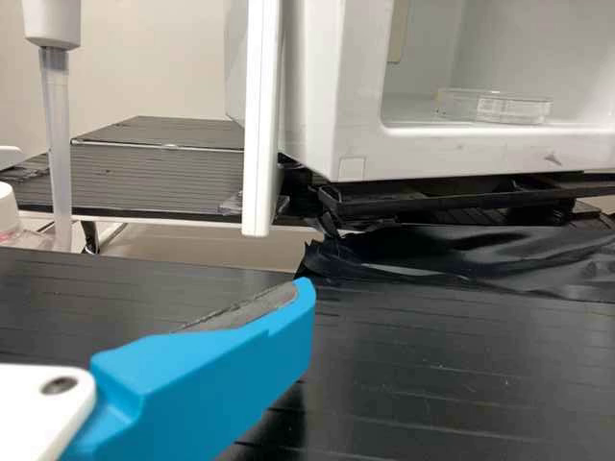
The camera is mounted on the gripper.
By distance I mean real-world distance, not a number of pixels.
Q: distance between the spot at (420, 33) and the spot at (412, 42)?
Answer: It comes to 1.4 cm.
What's the range from the camera to the spot at (420, 33)?
Answer: Estimated at 56.1 cm.
In this photo, does the spot at (412, 42) lie less than 94 cm from the point the shot was taken from? Reply YES or NO.
Answer: YES
The spot at (446, 14) — depth?
Answer: I'd say 55.5 cm.
